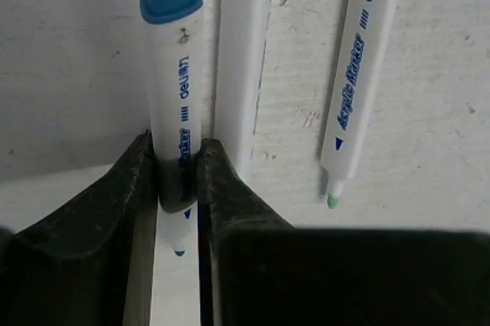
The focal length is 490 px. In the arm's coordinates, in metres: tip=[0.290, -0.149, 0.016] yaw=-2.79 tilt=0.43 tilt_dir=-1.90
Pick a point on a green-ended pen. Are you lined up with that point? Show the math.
Green-ended pen: at (363, 40)
Spot straight below the gripper: (180, 149)
Error right in the image ≈ 0.052 m
Error up in the image ≈ 0.034 m
Image right, in the arm's axes = (cos(yaw), sin(yaw)) = (cos(-2.79), sin(-2.79)) = (-0.939, -0.344)
Image up, in the arm's axes = (-sin(yaw), cos(yaw)) = (0.344, -0.939)
Move = error right × image right + error up × image up = 0.052 × (-0.939, -0.344) + 0.034 × (0.344, -0.939) = (-0.037, -0.050) m
New position = tip + move = (0.290, -0.149) + (-0.037, -0.050) = (0.253, -0.199) m
Length of the move = √((-0.037)² + (-0.050)²) = 0.062 m
Lined up (within 0.02 m)? 0.062 ≥ 0.02, so no
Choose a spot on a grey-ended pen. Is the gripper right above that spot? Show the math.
Grey-ended pen: at (248, 40)
Spot straight below the gripper: (180, 149)
Error right in the image ≈ 0.017 m
Error up in the image ≈ 0.038 m
Image right, in the arm's axes = (cos(yaw), sin(yaw)) = (cos(-2.79), sin(-2.79)) = (-0.939, -0.344)
Image up, in the arm's axes = (-sin(yaw), cos(yaw)) = (0.344, -0.939)
Move = error right × image right + error up × image up = 0.017 × (-0.939, -0.344) + 0.038 × (0.344, -0.939) = (-0.003, -0.042) m
New position = tip + move = (0.290, -0.149) + (-0.003, -0.042) = (0.287, -0.191) m
Length of the move = √((-0.003)² + (-0.042)²) = 0.042 m
Lined up (within 0.02 m)? 0.042 ≥ 0.02, so no
